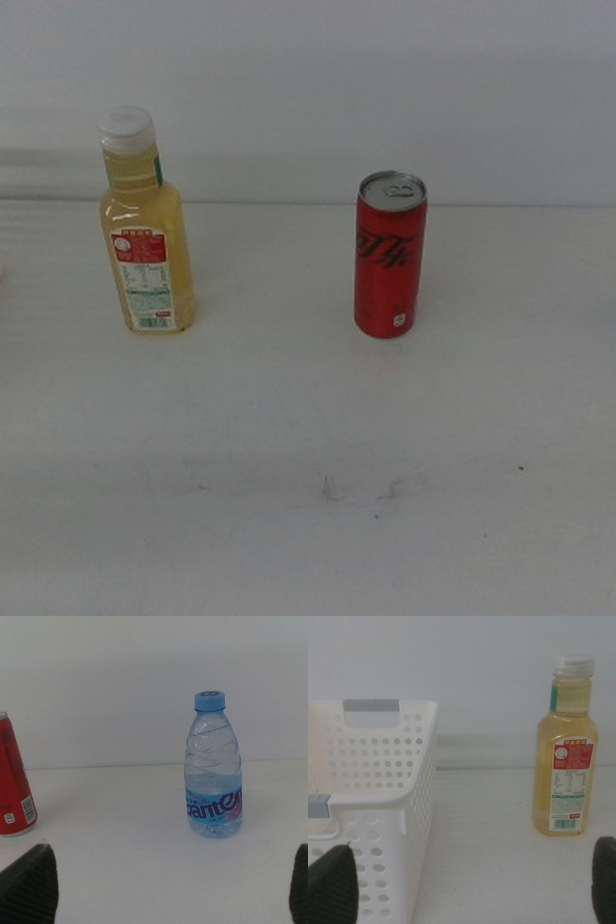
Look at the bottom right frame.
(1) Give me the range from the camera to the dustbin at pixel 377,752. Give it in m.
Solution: approximately 0.521m
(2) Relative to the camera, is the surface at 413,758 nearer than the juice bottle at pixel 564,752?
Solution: no
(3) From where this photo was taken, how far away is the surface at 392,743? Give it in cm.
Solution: approximately 51.5cm
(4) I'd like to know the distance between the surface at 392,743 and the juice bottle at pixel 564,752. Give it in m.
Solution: approximately 0.227m
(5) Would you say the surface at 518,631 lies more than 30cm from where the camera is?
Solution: yes
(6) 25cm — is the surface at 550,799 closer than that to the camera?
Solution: no
